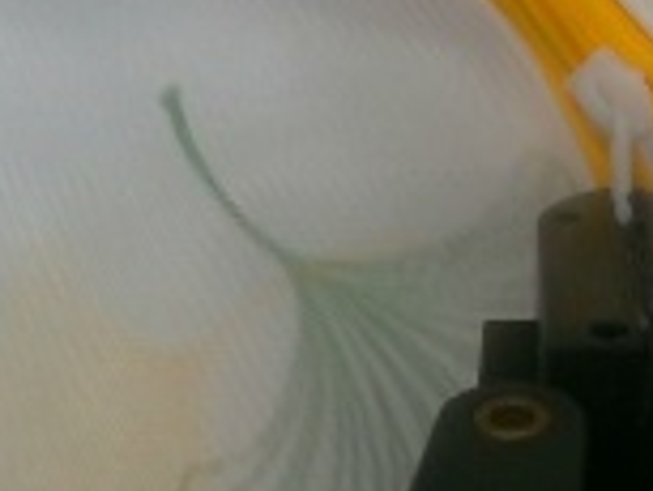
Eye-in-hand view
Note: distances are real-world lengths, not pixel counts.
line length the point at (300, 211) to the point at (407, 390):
26 millimetres
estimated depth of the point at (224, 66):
133 millimetres
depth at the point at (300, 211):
122 millimetres
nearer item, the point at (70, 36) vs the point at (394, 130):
the point at (394, 130)
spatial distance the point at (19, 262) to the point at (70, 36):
35 millimetres
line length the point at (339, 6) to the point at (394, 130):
20 millimetres
